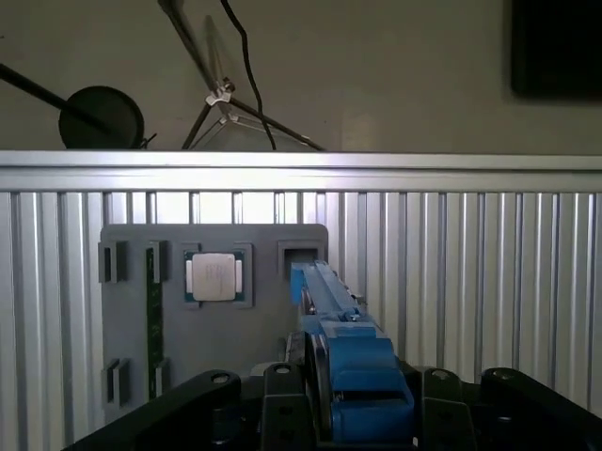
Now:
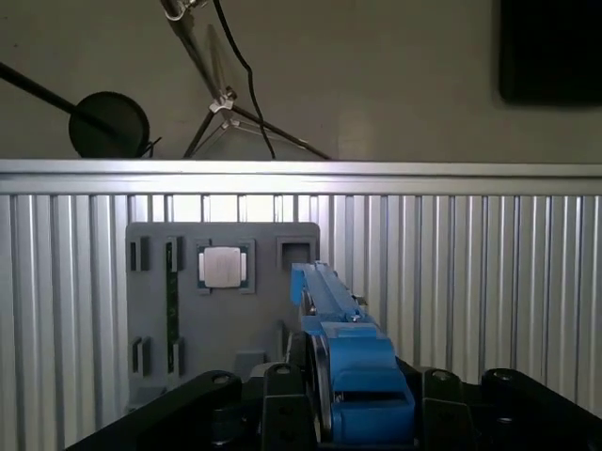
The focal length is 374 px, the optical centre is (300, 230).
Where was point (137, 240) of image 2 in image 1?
[112, 245]
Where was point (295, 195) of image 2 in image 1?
[299, 193]
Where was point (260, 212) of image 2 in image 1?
[258, 213]
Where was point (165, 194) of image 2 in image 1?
[147, 192]
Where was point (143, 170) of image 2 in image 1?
[122, 163]
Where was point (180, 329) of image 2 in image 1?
[164, 349]
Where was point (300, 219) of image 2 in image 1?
[305, 220]
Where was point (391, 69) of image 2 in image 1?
[398, 62]
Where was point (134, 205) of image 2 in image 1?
[111, 204]
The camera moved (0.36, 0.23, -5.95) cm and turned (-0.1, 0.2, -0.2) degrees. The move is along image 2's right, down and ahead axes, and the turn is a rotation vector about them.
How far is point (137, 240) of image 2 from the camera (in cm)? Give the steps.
Match in image 1: (112, 245)
Lens distortion: small
Without the rotation = (112, 245) rotated by (0.1, -0.2, 0.2) degrees = (110, 244)
Shift in x = 110 - 137 = -27 px
Pixels from centre = 110 - 300 = -190 px
Depth = (focal length * move right - pixels from centre * move ahead) / shift = (374 * 0.36 - (-190) * (-5.95)) / (-27) = (134.64 - 1130.5) / (-27) = -995.86 / (-27) = 36.9 cm
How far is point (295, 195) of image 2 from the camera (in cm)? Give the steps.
Match in image 1: (299, 193)
Lens distortion: small
Without the rotation = (299, 193) rotated by (0.1, -0.2, 0.2) degrees = (298, 192)
Shift in x = 298 - 295 = 3 px, too small to triangulate
Estimated depth: about 41.4 cm
